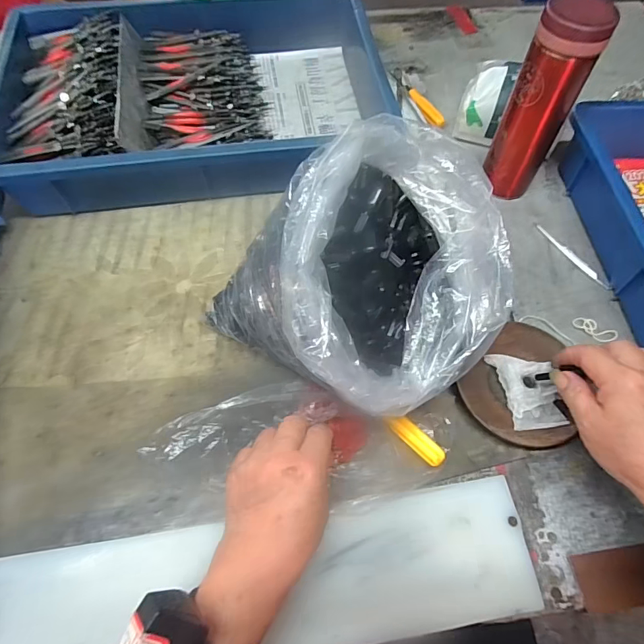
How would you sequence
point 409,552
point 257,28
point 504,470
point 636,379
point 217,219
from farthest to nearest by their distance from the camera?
point 257,28 > point 217,219 > point 504,470 > point 409,552 > point 636,379

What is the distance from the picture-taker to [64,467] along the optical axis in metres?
0.354

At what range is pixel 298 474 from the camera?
0.276m

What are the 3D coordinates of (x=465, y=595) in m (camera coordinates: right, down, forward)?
(0.103, 0.196, 0.298)

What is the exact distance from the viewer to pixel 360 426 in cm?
35.6

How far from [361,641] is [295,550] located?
0.273 ft

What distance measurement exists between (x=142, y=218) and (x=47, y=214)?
0.321 ft

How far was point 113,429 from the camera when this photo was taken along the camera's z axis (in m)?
0.370

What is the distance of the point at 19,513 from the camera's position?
334mm

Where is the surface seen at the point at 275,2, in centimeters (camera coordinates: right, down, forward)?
(-6.0, -41.9, 57.5)

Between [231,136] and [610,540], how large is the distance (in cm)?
51.8

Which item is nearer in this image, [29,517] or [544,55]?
[29,517]

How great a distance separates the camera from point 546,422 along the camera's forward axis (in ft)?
1.197

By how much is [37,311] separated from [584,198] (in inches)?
23.01

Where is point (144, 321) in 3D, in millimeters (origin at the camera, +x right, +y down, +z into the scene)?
(-174, 0, 422)

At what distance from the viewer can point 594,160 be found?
43.5 cm

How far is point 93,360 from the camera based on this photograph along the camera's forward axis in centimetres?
40.0

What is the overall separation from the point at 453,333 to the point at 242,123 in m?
0.339

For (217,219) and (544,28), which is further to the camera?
(217,219)

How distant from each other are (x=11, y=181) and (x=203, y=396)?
28.6 centimetres

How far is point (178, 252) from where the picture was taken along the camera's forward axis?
46.1 centimetres

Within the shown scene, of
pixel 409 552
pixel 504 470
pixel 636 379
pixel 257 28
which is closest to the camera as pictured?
pixel 636 379

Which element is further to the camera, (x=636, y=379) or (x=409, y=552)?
(x=409, y=552)
